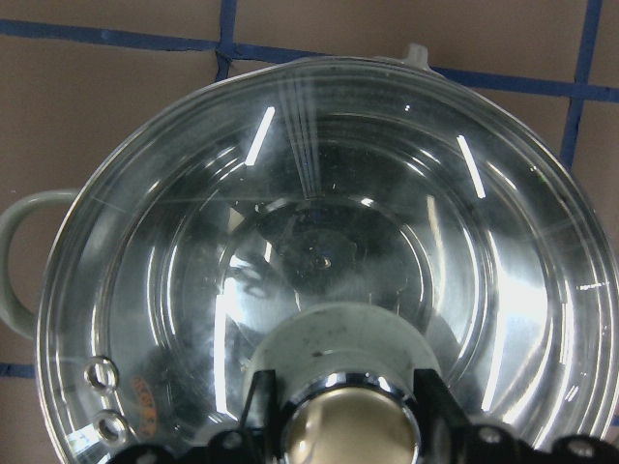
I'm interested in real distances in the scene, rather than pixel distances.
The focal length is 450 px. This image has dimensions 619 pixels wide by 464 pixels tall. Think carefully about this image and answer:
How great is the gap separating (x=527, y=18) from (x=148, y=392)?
311 mm

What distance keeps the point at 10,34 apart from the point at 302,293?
24.9 centimetres

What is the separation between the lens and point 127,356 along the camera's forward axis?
0.616 feet

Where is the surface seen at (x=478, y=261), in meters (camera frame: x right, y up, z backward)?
(0.079, -0.013, -0.213)

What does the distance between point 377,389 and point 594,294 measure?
111mm

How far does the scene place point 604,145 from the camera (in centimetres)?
30.4

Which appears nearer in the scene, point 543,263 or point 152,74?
point 543,263

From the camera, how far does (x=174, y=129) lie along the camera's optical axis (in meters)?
0.165

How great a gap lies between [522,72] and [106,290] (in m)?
0.282

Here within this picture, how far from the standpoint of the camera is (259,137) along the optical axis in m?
0.177

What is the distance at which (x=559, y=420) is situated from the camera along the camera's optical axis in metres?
0.194

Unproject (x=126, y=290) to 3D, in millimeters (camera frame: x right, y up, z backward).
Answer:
(-77, -24, -186)

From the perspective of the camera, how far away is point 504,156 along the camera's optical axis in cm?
17.6

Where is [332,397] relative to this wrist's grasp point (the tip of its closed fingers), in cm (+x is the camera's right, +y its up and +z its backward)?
(-0.6, 1.2, 3.6)

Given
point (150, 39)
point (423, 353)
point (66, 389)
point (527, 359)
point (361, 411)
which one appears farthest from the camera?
point (150, 39)

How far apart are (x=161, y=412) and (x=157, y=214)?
86mm

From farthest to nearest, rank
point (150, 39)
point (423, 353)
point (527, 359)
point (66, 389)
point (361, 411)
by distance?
point (150, 39) → point (527, 359) → point (66, 389) → point (423, 353) → point (361, 411)

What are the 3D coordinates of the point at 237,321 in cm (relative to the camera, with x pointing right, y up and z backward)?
(-4.4, -5.2, -26.7)

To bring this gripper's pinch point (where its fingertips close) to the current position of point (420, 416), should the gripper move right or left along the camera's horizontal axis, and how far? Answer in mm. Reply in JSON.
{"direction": "right", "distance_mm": 19}

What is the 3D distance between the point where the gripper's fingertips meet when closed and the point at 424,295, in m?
0.077

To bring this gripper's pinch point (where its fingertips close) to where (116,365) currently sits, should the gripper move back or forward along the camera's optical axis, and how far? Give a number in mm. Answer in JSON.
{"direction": "forward", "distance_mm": 23}

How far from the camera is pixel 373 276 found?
0.214 m

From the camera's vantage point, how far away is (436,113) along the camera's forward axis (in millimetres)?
173

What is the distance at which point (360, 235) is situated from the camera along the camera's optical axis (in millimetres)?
255

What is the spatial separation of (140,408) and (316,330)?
0.091 m

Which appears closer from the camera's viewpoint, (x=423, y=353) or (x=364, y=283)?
(x=423, y=353)
